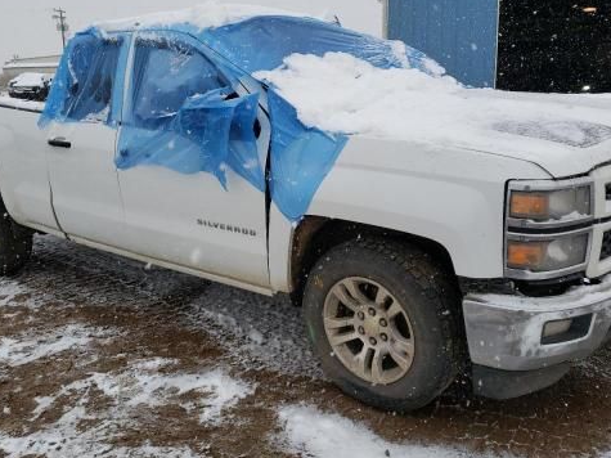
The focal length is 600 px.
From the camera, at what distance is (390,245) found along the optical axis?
2.70 meters

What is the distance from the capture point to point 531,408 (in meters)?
2.93

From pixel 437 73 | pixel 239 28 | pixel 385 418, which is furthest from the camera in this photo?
pixel 437 73

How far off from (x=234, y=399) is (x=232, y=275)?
655 millimetres

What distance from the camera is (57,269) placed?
5.04 meters

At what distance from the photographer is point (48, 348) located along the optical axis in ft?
11.9

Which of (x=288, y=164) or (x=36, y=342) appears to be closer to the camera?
(x=288, y=164)

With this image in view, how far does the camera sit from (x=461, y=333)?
2.64 meters

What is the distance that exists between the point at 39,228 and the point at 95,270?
2.34 feet

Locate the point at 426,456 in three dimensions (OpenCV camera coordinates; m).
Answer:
(0.51, 0.96, 2.56)

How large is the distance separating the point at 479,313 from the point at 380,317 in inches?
20.3

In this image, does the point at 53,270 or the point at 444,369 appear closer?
the point at 444,369

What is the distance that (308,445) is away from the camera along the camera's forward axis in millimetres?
2649

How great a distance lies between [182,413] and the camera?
9.52 feet

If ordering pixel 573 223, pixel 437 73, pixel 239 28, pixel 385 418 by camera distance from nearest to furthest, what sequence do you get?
pixel 573 223 < pixel 385 418 < pixel 239 28 < pixel 437 73

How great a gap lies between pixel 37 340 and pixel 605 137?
335cm

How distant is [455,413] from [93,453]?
1.66 m

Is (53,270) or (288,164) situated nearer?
(288,164)

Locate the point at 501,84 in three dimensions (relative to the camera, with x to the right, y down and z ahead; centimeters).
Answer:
(718, -532, 2195)

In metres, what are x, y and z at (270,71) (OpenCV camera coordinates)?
(-0.18, -0.83, 3.15)

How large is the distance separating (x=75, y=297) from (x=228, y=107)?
7.54 feet

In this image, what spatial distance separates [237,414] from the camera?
2.89m

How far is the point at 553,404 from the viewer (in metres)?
2.95
